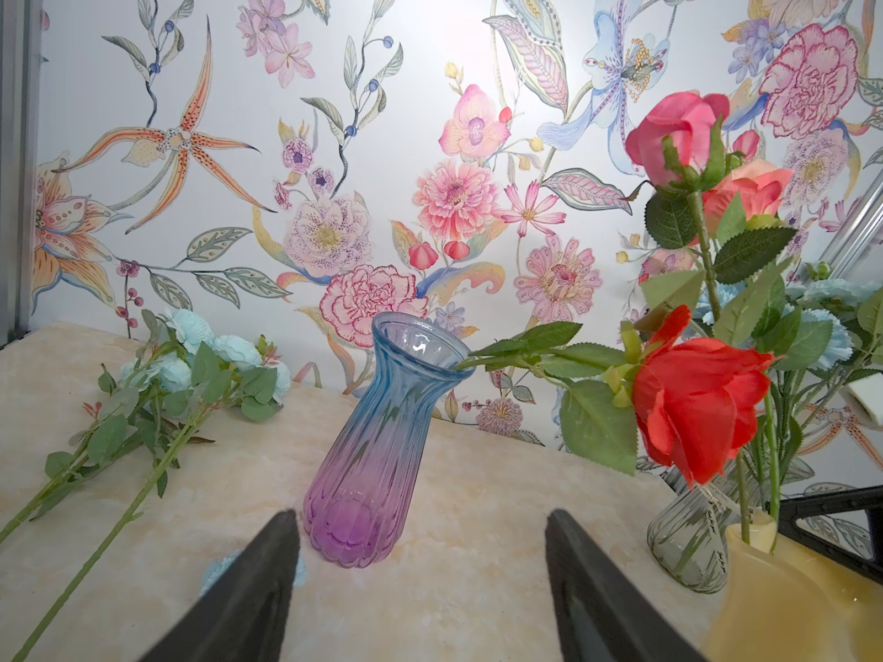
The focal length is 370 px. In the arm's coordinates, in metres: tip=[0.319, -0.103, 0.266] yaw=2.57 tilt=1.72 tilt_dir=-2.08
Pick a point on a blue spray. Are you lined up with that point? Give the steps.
Blue spray: at (208, 354)
Where the gripper would land if it went straight down: below the image
Error right in the image ≈ -0.194 m
Error up in the image ≈ 0.313 m
Image right, in the arm's axes = (cos(yaw), sin(yaw)) = (cos(2.57), sin(2.57)) = (-0.841, 0.541)
Image up, in the arm's axes = (-sin(yaw), cos(yaw)) = (-0.541, -0.841)
Move = error right × image right + error up × image up = -0.194 × (-0.841, 0.541) + 0.313 × (-0.541, -0.841) = (-0.006, -0.368) m
New position = tip + move = (0.319, -0.103) + (-0.006, -0.368) = (0.313, -0.471) m
Distance to move = √((-0.006)² + (-0.368)²) = 0.368 m
Lined up (within 0.02 m)? 0.368 ≥ 0.02, so no
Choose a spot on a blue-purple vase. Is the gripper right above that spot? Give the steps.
Blue-purple vase: at (374, 447)
Where the gripper would land if it went straight down: below the image
Error right in the image ≈ 0.006 m
Error up in the image ≈ 0.206 m
Image right, in the arm's axes = (cos(yaw), sin(yaw)) = (cos(2.57), sin(2.57)) = (-0.841, 0.541)
Image up, in the arm's axes = (-sin(yaw), cos(yaw)) = (-0.541, -0.841)
Move = error right × image right + error up × image up = 0.006 × (-0.841, 0.541) + 0.206 × (-0.541, -0.841) = (-0.116, -0.170) m
New position = tip + move = (0.319, -0.103) + (-0.116, -0.170) = (0.203, -0.273) m
Distance to move = √((-0.116)² + (-0.170)²) = 0.206 m
Lined up (within 0.02 m)? 0.206 ≥ 0.02, so no
